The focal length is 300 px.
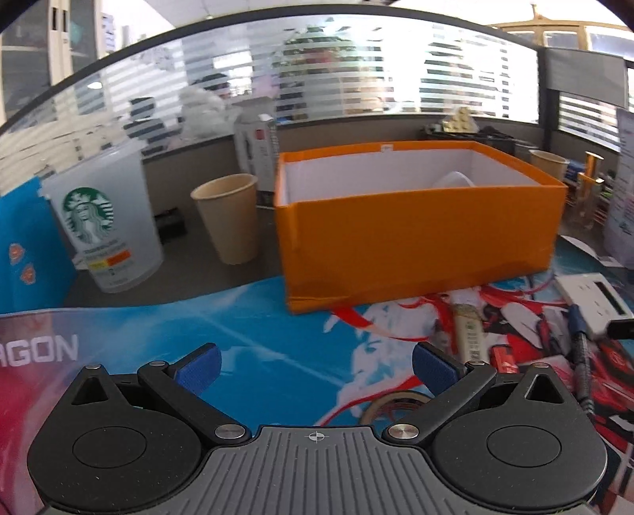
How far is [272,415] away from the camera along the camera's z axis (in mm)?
180

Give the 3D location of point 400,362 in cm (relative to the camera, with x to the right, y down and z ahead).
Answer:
(6.1, 6.6, 20.5)

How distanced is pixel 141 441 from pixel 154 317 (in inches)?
10.11

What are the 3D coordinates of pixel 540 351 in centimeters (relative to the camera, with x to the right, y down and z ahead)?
(18.1, 6.4, 18.5)

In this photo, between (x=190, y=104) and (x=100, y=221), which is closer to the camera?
(x=100, y=221)

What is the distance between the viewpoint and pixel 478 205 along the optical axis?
0.695ft

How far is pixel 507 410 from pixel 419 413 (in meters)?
0.02

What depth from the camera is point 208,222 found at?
0.31 meters

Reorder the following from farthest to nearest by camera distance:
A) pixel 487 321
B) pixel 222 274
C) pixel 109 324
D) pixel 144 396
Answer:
pixel 222 274 → pixel 109 324 → pixel 487 321 → pixel 144 396

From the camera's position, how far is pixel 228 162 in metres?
0.46

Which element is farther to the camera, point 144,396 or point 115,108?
point 115,108

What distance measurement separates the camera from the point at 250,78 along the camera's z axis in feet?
1.32

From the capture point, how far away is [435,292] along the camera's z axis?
0.860 ft

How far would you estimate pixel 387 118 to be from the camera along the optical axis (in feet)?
1.55

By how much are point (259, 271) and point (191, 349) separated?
0.406 ft

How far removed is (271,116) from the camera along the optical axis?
39.1 centimetres

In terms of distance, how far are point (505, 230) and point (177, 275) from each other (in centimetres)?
36.8

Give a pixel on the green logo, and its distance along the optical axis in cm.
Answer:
(105, 222), 27.4 cm
